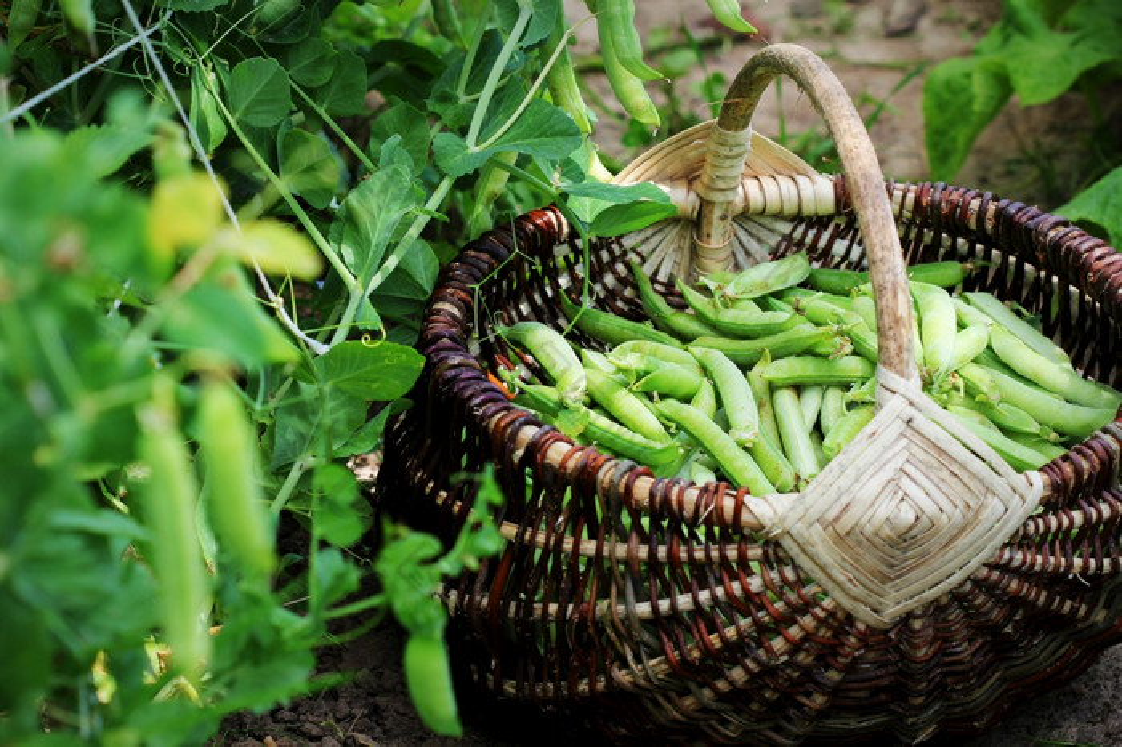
Along the camera's viewing axis, the plant stem @ [286, 194] is 855 millimetres out.
Along the camera's viewing axis, the green pod on plant @ [172, 531] is 531 millimetres out.
Along the camera's viewing axis, the green leaf @ [518, 138] is 892 millimetres out.
